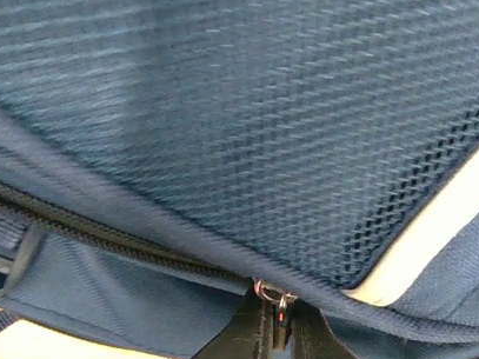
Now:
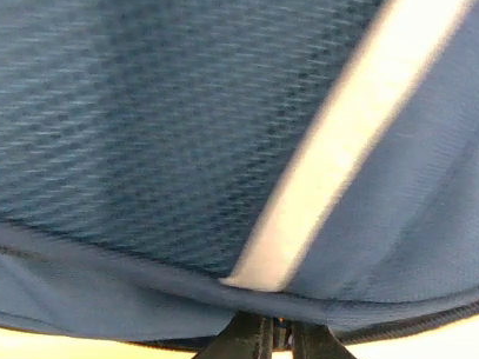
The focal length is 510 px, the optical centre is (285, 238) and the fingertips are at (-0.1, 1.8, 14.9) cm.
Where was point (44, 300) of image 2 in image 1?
[118, 310]
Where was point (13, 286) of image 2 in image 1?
[90, 293]
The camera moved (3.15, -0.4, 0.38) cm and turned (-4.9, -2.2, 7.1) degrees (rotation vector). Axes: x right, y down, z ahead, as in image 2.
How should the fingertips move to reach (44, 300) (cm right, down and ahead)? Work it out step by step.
Same point in image 1: (118, 310)
Lens distortion: small
Corrected for the turn = (118, 310) rotated by (4.9, 2.2, -7.1) degrees = (148, 284)
Disparity in x = 148 - 44 = 104 px
Pixels from centre = 148 - 285 = -137 px
Depth = (focal length * move right - pixels from centre * move ahead) / disparity = (510 * 3.15 - (-137) * 0.38) / 104 = (1606.5 - (-52.06)) / 104 = 1658.56 / 104 = 15.9 cm
Right of the camera = (x - centre x) * depth / focal length = (44 - 285) * 15.9 / 510 = -7.5 cm
Down from the camera = (y - centre y) * depth / focal length = (300 - 238) * 15.9 / 510 = 1.9 cm
From the fingertips = (right, down, depth) - fingertips = (-7.5, 1.9, 15.9) - (-0.1, 1.8, 14.9) = (-7.4, 0.1, 1.0) cm
Between the fingers? no
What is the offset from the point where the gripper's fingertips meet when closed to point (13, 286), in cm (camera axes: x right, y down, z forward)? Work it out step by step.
Same point in image 1: (90, 293)
Lens distortion: small
Corrected for the turn = (90, 293) rotated by (4.9, 2.2, -7.1) degrees = (119, 271)
Disparity in x = 119 - 13 = 106 px
Pixels from centre = 119 - 285 = -166 px
Depth = (focal length * move right - pixels from centre * move ahead) / disparity = (510 * 3.15 - (-166) * 0.38) / 106 = (1606.5 - (-63.08)) / 106 = 1669.58 / 106 = 15.8 cm
Right of the camera = (x - centre x) * depth / focal length = (13 - 285) * 15.8 / 510 = -8.4 cm
Down from the camera = (y - centre y) * depth / focal length = (286 - 238) * 15.8 / 510 = 1.5 cm
From the fingertips = (right, down, depth) - fingertips = (-8.4, 1.5, 15.8) - (-0.1, 1.8, 14.9) = (-8.3, -0.3, 0.9) cm
Between the fingers? no
